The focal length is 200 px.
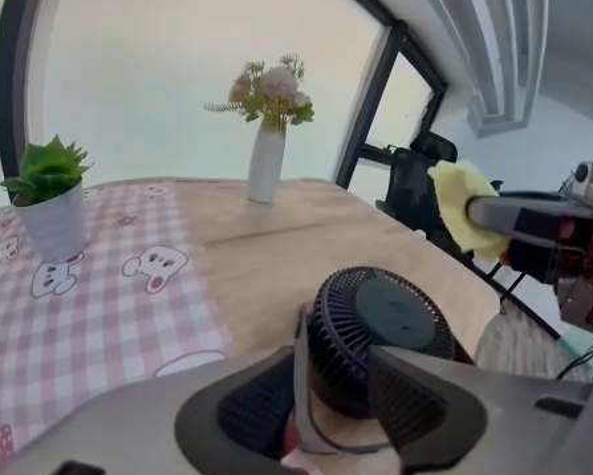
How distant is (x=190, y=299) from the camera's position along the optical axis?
0.745ft

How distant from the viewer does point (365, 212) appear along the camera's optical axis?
611 millimetres

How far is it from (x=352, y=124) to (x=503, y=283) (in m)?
2.626

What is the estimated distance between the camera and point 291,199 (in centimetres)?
55.8

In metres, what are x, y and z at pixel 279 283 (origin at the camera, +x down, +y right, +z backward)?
(0.064, -0.025, -0.281)

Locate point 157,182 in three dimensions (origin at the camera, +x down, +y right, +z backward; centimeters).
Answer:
(-14.3, -36.1, -47.6)

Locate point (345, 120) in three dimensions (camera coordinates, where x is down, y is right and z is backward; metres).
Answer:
(-0.760, 0.290, -1.164)

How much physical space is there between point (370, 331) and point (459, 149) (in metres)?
2.668

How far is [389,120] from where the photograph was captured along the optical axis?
130.8 cm

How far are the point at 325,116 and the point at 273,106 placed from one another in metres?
0.873

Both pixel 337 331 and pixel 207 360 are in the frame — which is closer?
pixel 337 331

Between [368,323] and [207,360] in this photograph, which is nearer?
[368,323]

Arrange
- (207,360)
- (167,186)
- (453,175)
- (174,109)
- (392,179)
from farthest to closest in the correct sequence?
(392,179) → (174,109) → (167,186) → (207,360) → (453,175)

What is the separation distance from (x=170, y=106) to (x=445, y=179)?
97.8 cm

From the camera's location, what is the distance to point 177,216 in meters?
0.367

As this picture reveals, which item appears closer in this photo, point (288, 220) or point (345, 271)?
point (345, 271)

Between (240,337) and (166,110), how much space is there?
3.029 feet

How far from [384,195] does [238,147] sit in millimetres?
1408

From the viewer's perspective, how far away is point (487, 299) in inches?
13.74

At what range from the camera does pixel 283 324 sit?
0.225 m

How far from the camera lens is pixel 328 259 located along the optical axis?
353mm

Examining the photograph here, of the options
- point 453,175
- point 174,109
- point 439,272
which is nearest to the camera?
point 453,175

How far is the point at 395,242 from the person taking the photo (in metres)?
0.485
